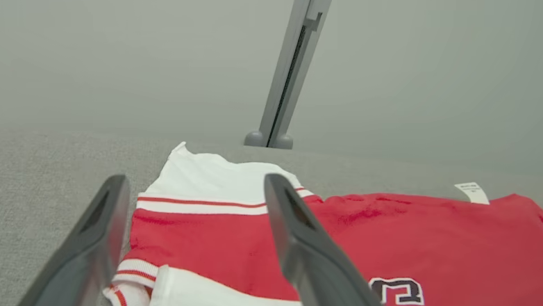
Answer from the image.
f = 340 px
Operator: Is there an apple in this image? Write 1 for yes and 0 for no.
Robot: 0
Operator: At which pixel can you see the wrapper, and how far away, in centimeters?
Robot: I can't tell, because I don't see any wrapper.
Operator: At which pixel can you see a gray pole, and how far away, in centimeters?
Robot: (308,26), 69.3 cm
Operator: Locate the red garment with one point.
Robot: (385,241)
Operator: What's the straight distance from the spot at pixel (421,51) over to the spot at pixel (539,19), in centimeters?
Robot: 26.6 cm
